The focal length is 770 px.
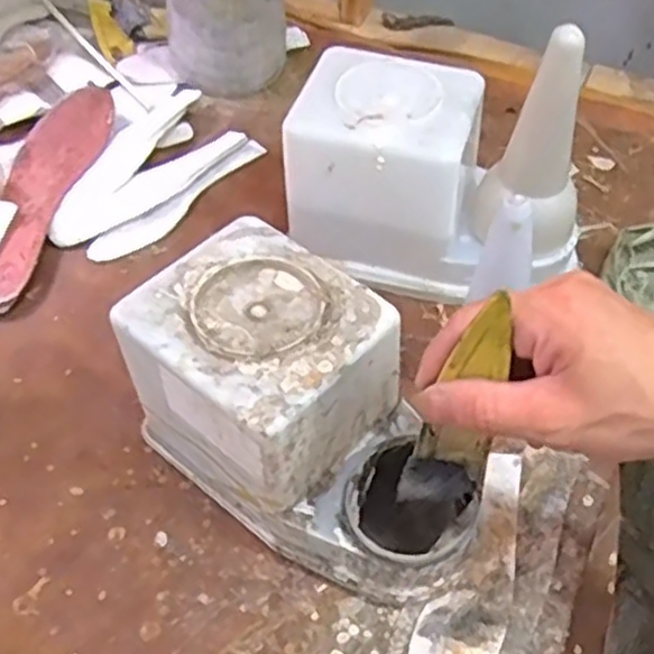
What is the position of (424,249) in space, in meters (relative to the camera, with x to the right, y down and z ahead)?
(0.066, -0.051, 0.514)

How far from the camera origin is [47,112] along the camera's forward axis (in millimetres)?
661

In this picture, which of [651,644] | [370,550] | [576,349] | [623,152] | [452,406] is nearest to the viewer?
[576,349]

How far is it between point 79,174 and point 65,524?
27.6 cm

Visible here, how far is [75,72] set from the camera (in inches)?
27.80

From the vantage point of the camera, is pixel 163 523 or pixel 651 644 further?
pixel 651 644

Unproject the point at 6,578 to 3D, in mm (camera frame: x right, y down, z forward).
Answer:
(-169, 134, 419)

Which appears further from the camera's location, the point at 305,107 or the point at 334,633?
the point at 305,107

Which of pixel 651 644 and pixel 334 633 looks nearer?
pixel 334 633

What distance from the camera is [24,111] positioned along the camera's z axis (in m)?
0.667

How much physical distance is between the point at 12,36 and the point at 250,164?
9.43 inches

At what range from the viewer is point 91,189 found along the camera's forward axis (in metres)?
0.594

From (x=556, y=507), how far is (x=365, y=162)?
0.238 m

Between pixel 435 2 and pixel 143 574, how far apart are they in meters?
1.010

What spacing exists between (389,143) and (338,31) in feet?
1.061

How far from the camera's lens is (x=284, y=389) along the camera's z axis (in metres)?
0.354

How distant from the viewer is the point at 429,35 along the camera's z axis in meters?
0.754

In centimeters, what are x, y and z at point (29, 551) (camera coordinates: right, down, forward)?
(-16.0, 12.3, 42.9)

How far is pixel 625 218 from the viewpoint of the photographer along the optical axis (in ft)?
1.932

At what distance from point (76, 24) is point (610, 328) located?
63.8 cm

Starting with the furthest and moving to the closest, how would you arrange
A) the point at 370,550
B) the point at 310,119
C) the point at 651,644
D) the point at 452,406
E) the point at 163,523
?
the point at 651,644 → the point at 310,119 → the point at 163,523 → the point at 370,550 → the point at 452,406

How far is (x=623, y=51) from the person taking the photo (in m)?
1.106

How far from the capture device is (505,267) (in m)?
0.404
